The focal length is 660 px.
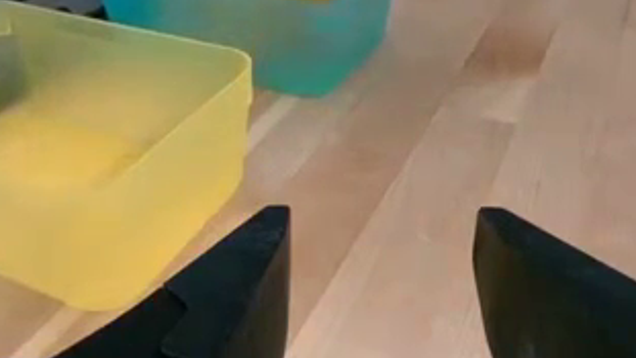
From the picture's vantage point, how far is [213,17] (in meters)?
0.399

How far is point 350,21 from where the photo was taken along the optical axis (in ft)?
1.315

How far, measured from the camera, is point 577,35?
480 millimetres

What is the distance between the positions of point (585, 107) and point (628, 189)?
8.1cm

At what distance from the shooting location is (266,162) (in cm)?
35.4

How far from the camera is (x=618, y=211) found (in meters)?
0.322

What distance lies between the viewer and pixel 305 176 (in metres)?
0.344

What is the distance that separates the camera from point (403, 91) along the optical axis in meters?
0.415

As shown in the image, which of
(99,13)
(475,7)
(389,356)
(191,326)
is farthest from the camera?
(475,7)

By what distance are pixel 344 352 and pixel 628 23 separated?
0.379 meters

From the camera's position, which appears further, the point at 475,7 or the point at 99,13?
the point at 475,7

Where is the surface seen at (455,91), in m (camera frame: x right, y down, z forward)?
(0.086, -0.056, 0.414)

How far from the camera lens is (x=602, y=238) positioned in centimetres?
30.5

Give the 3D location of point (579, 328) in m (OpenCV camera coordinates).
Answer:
(0.028, 0.016, 0.071)

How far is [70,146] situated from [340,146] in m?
0.150

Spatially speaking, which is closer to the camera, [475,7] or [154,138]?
[154,138]

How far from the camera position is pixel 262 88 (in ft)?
1.368

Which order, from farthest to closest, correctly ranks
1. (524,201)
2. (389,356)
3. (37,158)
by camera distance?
(37,158) → (524,201) → (389,356)

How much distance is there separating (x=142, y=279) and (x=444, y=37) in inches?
11.67

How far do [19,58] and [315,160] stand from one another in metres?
0.182

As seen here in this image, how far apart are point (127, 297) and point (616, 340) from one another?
24.0 cm

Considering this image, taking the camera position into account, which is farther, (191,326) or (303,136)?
(303,136)

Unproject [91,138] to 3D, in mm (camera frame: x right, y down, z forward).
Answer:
(-129, -24, 375)
